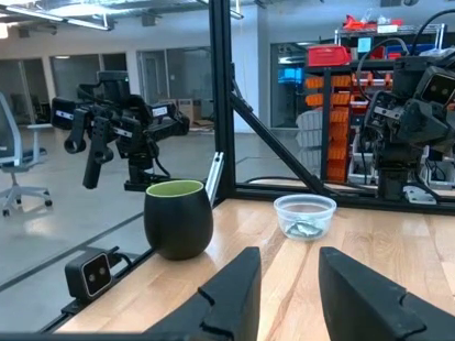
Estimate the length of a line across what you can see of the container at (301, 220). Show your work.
Real size ≈ 8.8 cm
Opposite edges: (278, 217), (331, 217)
Size in the image = 331 - 278 = 53 px
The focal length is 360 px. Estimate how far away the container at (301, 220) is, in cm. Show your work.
Distance = focal length × real size / size in the image = 360 × 8.8 / 53 = 59.8 cm
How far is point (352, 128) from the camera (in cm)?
247.5
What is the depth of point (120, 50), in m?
5.340
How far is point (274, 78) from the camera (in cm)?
529.6
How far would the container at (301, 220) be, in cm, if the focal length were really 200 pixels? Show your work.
Distance = focal length × real size / size in the image = 200 × 8.8 / 53 = 33.2 cm
